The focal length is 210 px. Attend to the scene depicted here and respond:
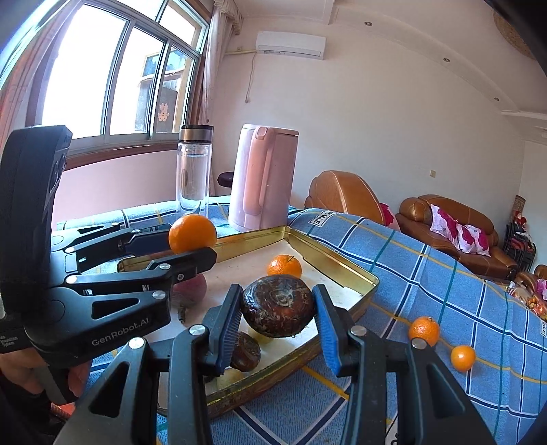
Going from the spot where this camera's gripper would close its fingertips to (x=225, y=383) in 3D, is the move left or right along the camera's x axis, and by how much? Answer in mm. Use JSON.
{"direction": "left", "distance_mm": 39}

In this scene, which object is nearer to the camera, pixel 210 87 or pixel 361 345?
pixel 361 345

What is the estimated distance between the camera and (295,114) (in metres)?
2.132

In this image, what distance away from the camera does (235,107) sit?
2148 mm

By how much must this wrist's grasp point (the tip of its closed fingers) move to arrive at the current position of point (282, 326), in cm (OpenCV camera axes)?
(0.2, 0.7, -3.5)

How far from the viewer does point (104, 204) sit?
1004 millimetres

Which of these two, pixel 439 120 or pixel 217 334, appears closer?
pixel 217 334

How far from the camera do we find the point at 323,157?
230.9 centimetres

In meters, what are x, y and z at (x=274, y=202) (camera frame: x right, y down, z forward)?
(-0.003, -0.067, 0.428)

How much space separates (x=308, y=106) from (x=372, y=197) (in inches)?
59.48

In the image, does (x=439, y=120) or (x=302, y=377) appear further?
(x=439, y=120)

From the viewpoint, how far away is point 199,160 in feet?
1.103

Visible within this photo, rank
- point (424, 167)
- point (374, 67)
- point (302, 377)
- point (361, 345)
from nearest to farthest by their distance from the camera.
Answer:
point (361, 345) < point (302, 377) < point (374, 67) < point (424, 167)

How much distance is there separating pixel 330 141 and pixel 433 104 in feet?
5.363

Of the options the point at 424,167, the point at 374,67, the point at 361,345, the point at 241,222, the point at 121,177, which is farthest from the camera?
the point at 424,167

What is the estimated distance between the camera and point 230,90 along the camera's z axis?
80.80 inches

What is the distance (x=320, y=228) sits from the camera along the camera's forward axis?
0.437m

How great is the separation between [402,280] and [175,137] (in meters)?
2.060

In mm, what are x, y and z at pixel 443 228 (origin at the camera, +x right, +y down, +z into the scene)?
(1818, -80, 1744)

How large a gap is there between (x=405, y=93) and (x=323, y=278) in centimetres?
281.6

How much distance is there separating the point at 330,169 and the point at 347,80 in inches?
45.77

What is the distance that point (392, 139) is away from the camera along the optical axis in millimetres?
2080

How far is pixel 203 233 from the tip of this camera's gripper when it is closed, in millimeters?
72

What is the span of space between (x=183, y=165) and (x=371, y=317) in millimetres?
386

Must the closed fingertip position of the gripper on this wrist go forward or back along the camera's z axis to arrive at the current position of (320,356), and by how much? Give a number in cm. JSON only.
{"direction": "forward", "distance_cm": 6.5}

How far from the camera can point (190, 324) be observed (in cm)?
19.9

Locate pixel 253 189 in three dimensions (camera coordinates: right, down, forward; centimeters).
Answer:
(-3.8, -7.8, 35.1)
